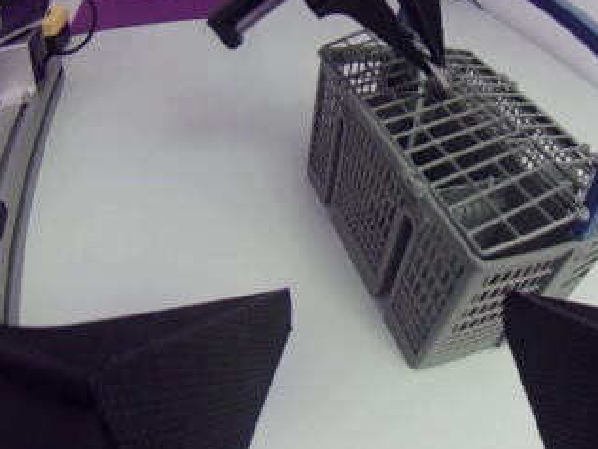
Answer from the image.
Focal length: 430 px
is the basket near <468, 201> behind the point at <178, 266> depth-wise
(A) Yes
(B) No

B

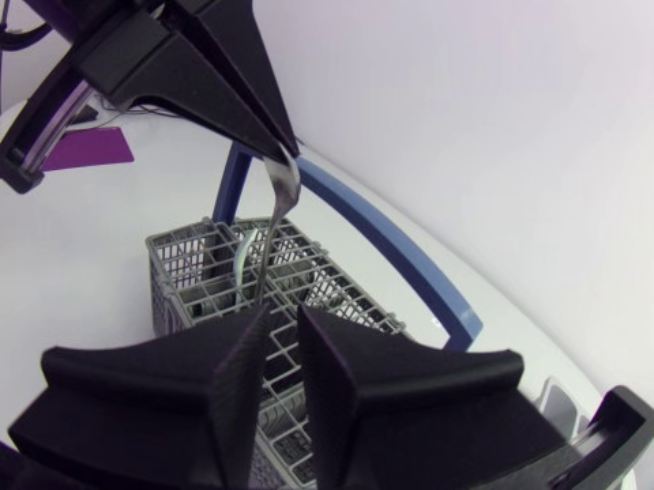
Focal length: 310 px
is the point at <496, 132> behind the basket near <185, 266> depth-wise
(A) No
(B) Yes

B

